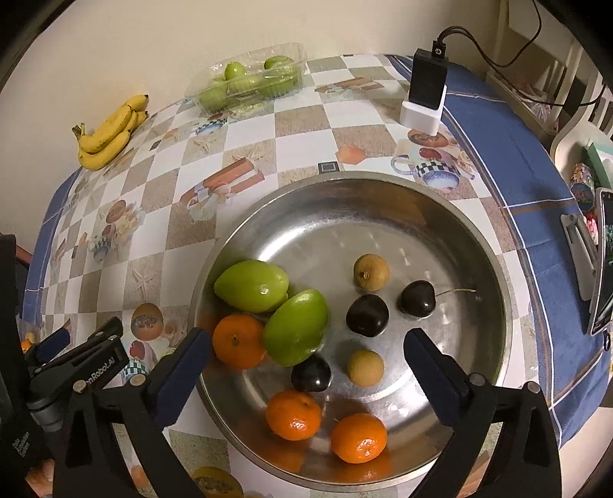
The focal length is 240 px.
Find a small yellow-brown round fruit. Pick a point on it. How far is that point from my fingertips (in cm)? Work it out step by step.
Where the fingertips would meet: pixel (307, 328), depth ≈ 12.9 cm
Small yellow-brown round fruit: pixel (371, 270), depth ≈ 15.6 cm
Ahead = object depth - fingertip depth = 15.6 - 12.9 = 2.7 cm
Right of the fingertips ≈ 4.4 cm
Down from the fingertips ≈ -3.2 cm
Total distance = √(ahead² + right² + down²) = √(2.7² + 4.4² + (-3.2)²) = 6.1 cm
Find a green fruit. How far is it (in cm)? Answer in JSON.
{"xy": [294, 331], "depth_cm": 13.9}
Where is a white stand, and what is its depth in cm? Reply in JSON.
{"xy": [416, 116], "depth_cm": 21.1}
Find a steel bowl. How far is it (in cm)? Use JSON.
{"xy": [316, 225], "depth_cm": 19.6}
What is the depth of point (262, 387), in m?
0.161
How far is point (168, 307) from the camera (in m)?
0.199
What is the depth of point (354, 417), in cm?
12.8
